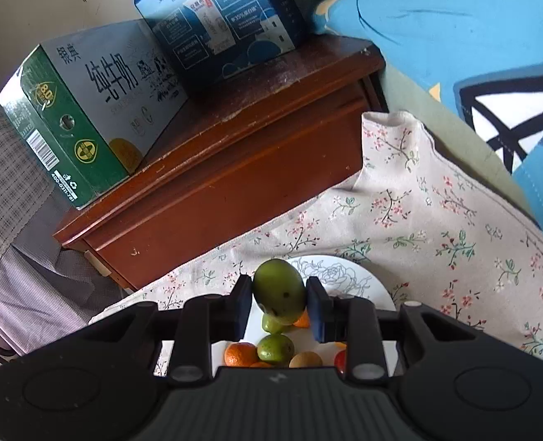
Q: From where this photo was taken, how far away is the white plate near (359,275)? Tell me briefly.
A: Roughly 282mm from the viewpoint.
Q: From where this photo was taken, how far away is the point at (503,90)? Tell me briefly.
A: I'd say 124mm.
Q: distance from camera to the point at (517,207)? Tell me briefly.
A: I'd estimate 158mm.
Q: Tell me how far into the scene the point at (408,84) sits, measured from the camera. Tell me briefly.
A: About 252mm from the camera.
